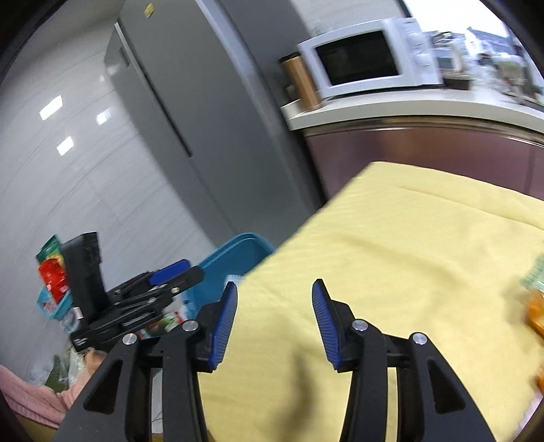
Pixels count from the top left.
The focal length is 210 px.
The spot at pixel [235, 245] appears at a camera distance of 45.2cm.
The spot at pixel [304, 341] and the spot at pixel [374, 178] differ in depth, and the closer of them is the spot at pixel [304, 341].
The spot at pixel [342, 336] appears at a camera distance of 7.3cm.
As for the spot at pixel [233, 115] and the spot at pixel [438, 178], the farther away is the spot at pixel [233, 115].
